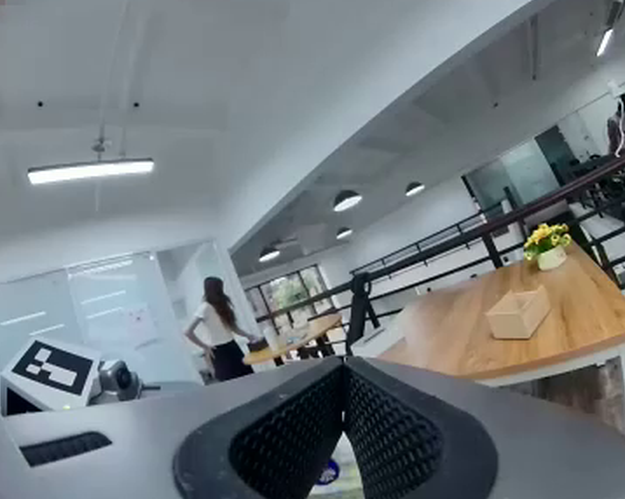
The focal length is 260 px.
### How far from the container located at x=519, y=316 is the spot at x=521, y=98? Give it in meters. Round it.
6.6 meters

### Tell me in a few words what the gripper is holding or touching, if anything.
Nothing clearly visible

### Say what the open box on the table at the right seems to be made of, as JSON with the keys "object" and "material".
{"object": "open box", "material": "wood"}

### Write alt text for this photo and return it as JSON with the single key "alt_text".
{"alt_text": "Tilted view past dark gripper fingers into a bright white indoor space, with a long-haired person standing by a table, a black railing, and a wooden table holding yellow flowers and a box."}

